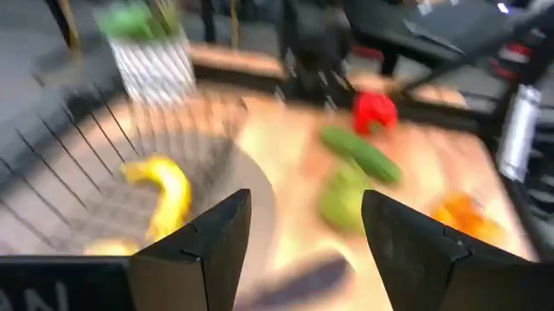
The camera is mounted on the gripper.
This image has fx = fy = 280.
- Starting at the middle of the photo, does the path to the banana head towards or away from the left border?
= towards
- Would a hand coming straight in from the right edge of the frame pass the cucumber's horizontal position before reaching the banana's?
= yes
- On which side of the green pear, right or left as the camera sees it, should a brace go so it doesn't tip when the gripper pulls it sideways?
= left
